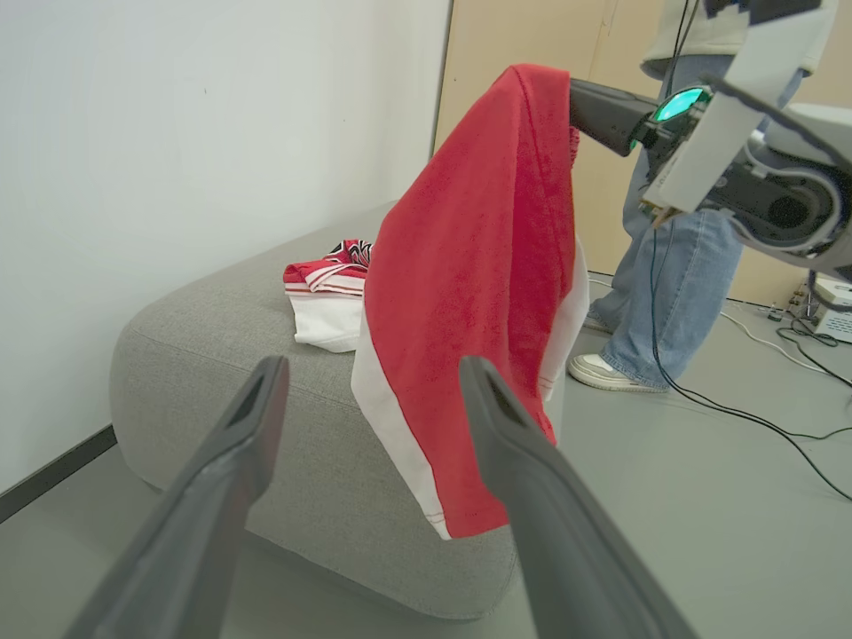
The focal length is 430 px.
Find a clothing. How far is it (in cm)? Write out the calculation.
Location: (478, 273)
Opposite edges: (369, 276), (581, 320)
Size in pixels = sqrt((581 - 369)^2 + (320 - 276)^2) = 217 px
Physical size: about 15.2 cm
Distance = focal length * physical size / size in pixels = 430 * 15.2 / 217 = 30.1 cm
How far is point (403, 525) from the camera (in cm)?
44.9
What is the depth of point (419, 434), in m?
0.326
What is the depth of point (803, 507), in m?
0.823
